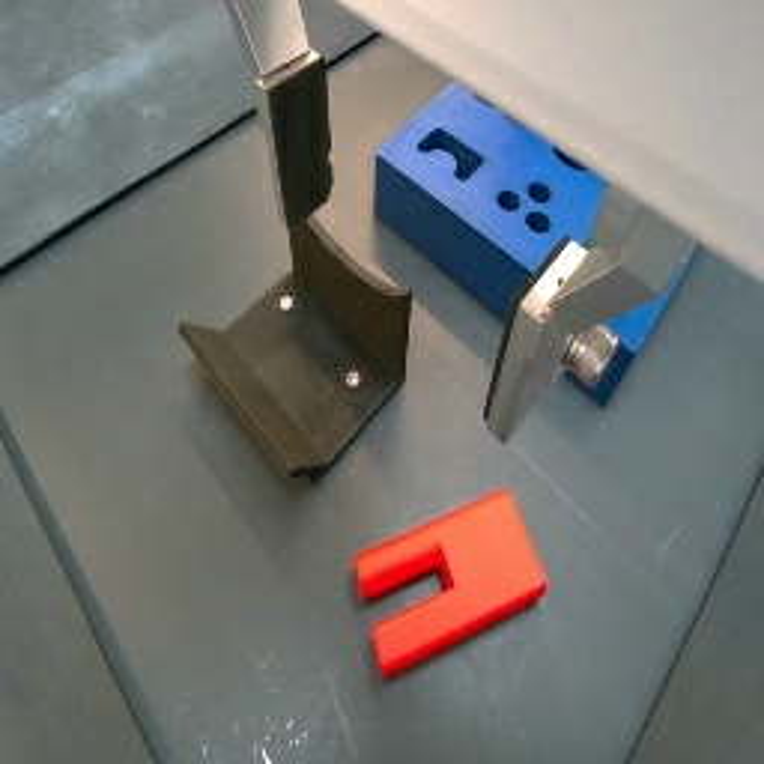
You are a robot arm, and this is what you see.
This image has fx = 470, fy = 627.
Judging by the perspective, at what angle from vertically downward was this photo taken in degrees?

34 deg

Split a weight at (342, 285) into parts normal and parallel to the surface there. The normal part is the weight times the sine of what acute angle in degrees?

1 deg

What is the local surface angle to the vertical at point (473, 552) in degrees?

90 deg

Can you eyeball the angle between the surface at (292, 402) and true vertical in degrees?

89 deg

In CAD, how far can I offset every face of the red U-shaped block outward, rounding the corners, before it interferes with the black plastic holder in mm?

49 mm

